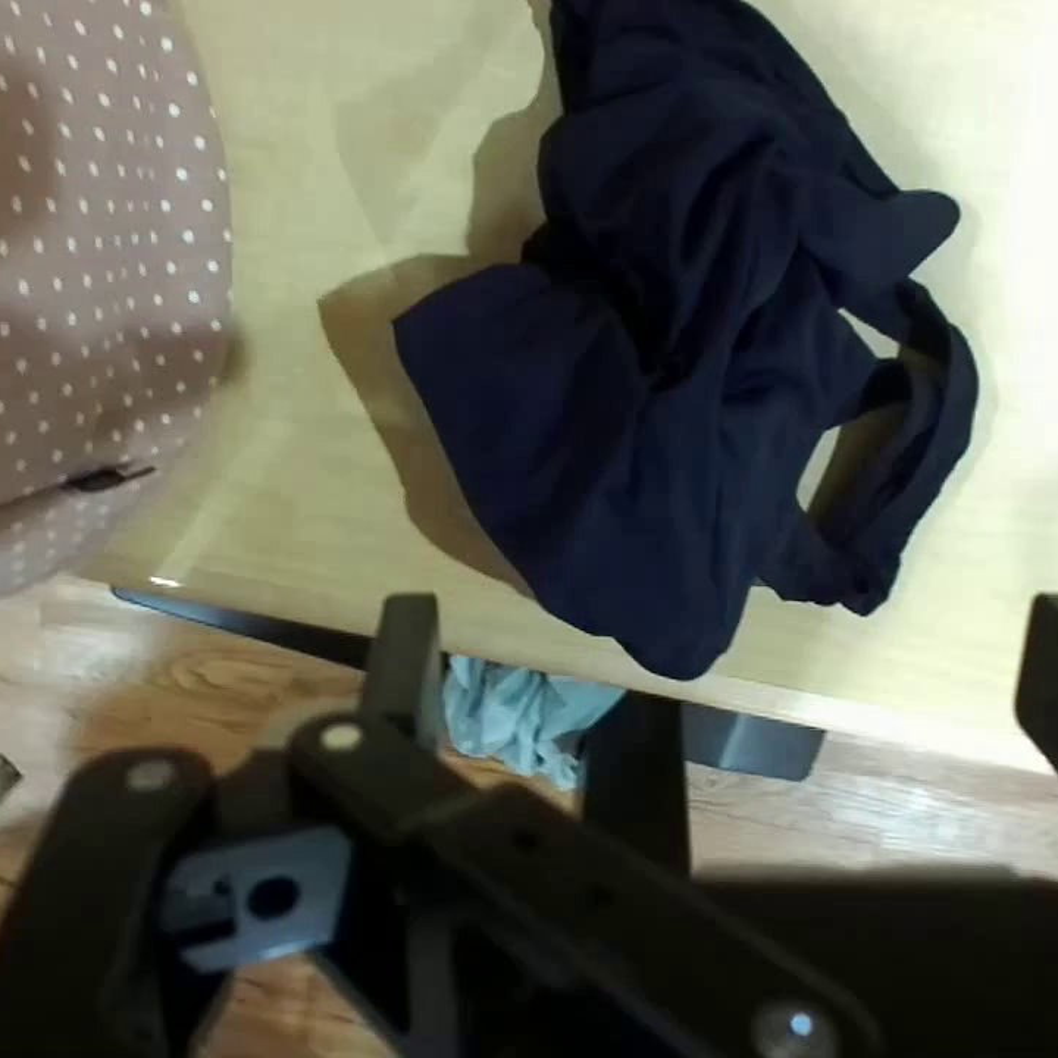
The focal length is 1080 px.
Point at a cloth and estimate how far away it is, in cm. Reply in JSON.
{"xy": [635, 365], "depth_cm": 37.7}
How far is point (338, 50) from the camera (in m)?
0.469
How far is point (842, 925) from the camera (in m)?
0.090
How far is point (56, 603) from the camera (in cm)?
111.3
